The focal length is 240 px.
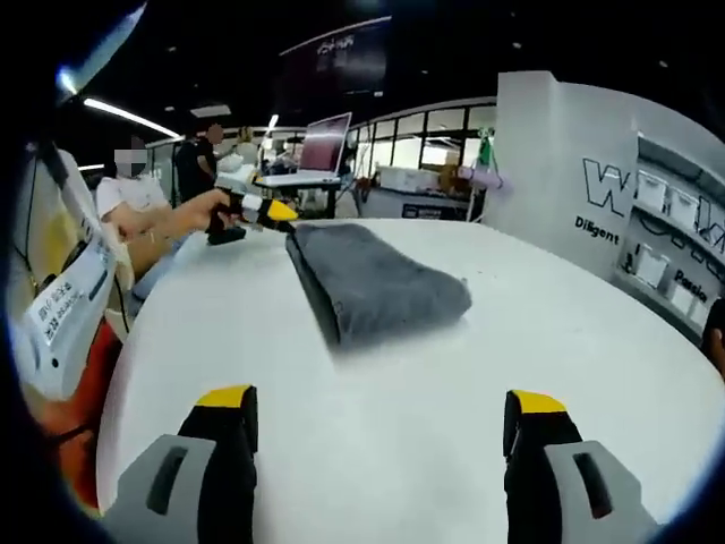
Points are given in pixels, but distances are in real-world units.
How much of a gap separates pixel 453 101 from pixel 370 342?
14.050 feet

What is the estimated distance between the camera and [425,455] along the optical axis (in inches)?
5.18

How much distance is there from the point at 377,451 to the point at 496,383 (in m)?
0.132

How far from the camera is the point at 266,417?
14.3 centimetres

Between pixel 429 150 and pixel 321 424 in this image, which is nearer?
pixel 321 424

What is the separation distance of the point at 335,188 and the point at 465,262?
62.0cm

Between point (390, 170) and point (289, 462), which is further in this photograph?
point (390, 170)

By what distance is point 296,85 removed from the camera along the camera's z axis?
2.220ft

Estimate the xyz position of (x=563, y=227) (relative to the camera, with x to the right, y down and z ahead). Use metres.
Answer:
(1.946, -0.577, 1.882)

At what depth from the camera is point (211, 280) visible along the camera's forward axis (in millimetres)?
311

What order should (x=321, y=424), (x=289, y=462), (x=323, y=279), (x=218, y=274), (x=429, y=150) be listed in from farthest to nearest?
(x=429, y=150) > (x=218, y=274) > (x=323, y=279) > (x=321, y=424) > (x=289, y=462)

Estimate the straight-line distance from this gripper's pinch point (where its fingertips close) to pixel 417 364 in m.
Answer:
0.095

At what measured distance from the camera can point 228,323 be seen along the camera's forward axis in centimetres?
23.2

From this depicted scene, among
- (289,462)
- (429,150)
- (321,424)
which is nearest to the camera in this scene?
(289,462)

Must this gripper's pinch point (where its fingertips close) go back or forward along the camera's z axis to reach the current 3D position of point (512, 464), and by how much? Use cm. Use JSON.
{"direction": "back", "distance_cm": 6.8}

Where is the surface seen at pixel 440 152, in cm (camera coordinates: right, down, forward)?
(115.9, -236.7, 378.5)

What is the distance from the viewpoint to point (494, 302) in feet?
1.138

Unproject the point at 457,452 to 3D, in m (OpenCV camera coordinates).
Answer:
(0.057, 0.121, 0.132)

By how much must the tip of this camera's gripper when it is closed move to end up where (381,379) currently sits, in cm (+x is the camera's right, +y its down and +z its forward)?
(-0.7, 2.8, 6.9)

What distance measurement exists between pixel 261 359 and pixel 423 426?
0.498 ft

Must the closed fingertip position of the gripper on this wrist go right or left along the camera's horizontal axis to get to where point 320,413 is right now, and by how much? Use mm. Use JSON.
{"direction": "left", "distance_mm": 53}

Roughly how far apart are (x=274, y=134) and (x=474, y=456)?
6943 millimetres

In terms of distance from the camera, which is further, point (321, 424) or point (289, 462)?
point (321, 424)

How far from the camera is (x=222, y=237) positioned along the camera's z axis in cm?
45.8

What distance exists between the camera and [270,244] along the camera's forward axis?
1.576 feet

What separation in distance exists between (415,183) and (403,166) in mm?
2788

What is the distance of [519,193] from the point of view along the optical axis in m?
2.194
